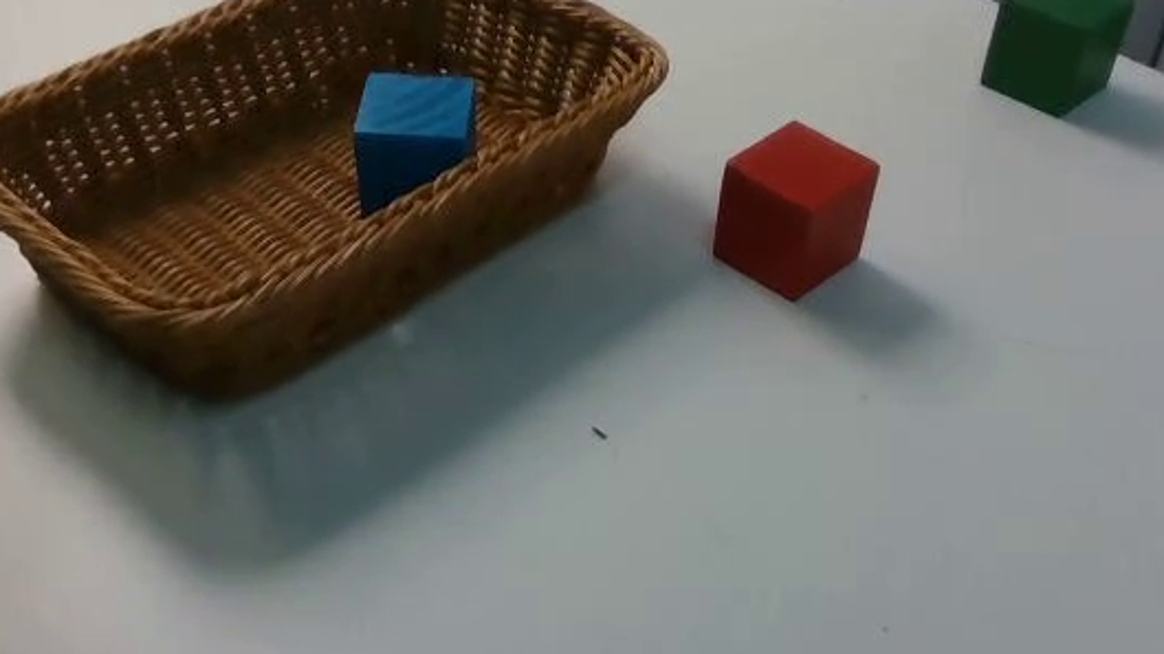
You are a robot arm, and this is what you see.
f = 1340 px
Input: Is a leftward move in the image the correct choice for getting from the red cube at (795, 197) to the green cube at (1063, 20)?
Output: no
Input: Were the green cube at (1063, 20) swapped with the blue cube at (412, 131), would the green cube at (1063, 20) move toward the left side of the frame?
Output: yes
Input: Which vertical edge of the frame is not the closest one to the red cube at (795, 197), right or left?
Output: left
